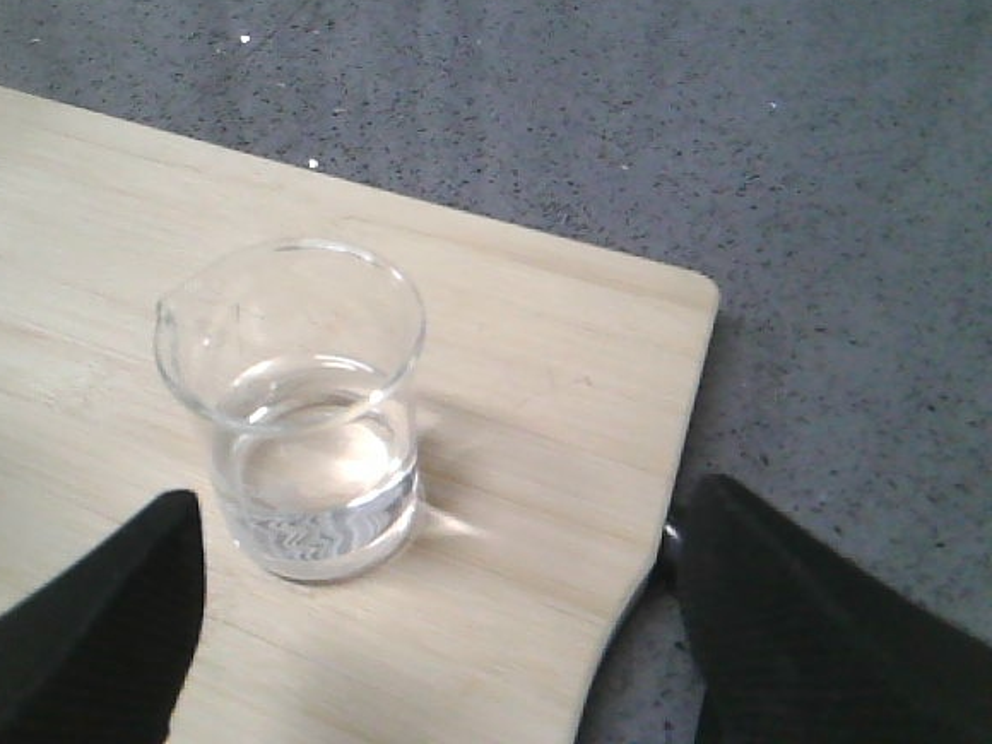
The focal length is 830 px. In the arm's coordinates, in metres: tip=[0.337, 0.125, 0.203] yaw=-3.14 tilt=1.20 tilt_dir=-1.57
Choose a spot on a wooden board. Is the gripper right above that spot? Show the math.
Wooden board: at (52, 218)
Where the gripper would land: (456, 736)
Offset right in the image ≈ -0.125 m
Offset up in the image ≈ 0.158 m
Image right, in the arm's axes = (cos(yaw), sin(yaw)) = (cos(-3.14), sin(-3.14)) = (-1.000, -0.002)
Image up, in the arm's axes = (-sin(yaw), cos(yaw)) = (0.002, -1.000)
Move = offset right · image right + offset up · image up = -0.125 · (-1.000, -0.002) + 0.158 · (0.002, -1.000) = (0.125, -0.158) m
New position = tip + move = (0.337, 0.125) + (0.125, -0.158) = (0.462, -0.033) m
Length of the move = √(0.125² + (-0.158)²) = 0.201 m
Lined up (within 0.02 m)? 0.201 ≥ 0.02, so no
